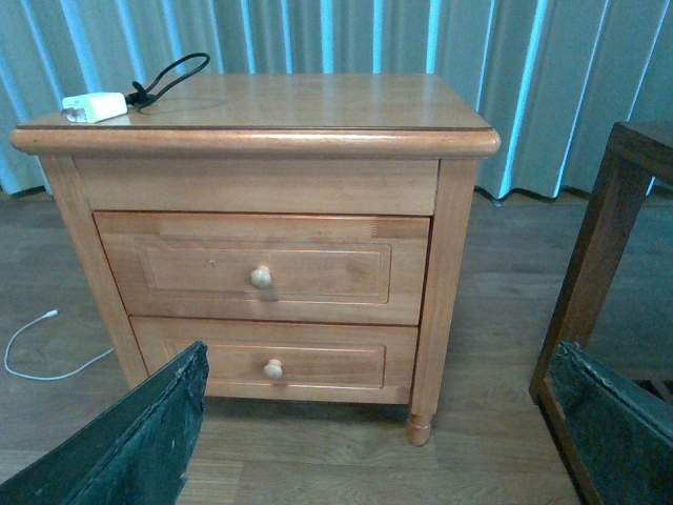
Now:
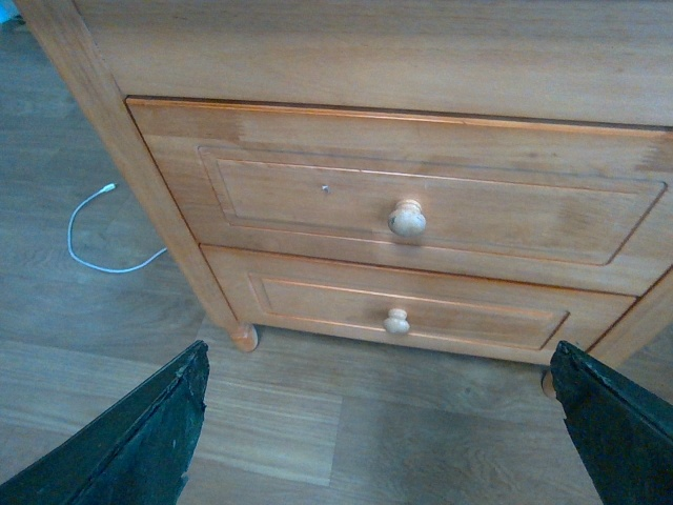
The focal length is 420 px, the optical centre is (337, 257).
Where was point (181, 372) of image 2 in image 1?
on the gripper
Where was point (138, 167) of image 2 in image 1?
[93, 256]
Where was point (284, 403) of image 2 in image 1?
[192, 472]
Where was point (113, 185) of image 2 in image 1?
[55, 311]
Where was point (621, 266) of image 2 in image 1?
[396, 303]
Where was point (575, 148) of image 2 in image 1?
[338, 228]
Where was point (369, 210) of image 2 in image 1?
[240, 276]
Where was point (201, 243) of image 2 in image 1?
[130, 315]
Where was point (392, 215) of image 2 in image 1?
[251, 273]
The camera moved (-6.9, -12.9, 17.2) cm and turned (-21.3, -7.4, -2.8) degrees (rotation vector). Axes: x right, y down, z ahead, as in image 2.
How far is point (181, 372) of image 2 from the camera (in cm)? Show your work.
Same point in image 1: it moves with the camera, so can't triangulate
Estimated depth: about 8.2 cm
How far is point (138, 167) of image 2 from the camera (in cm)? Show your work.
Same point in image 1: (93, 256)
Lens distortion: small
Without the rotation = (93, 256) rotated by (21.3, 7.4, 2.8) degrees = (150, 86)
Shift in y = 86 - 167 = -81 px
Pixels from centre = 86 - 257 = -171 px
Depth = (focal length * move down - pixels from centre * move ahead) / shift = (420 * (-12.9) - (-171) * 17.2) / (-81) = (-5418 - (-2941.2)) / (-81) = -2476.8 / (-81) = 30.6 cm
